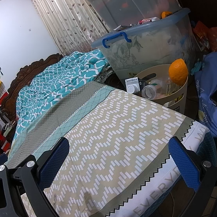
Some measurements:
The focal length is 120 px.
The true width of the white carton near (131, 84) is 47 millimeters.
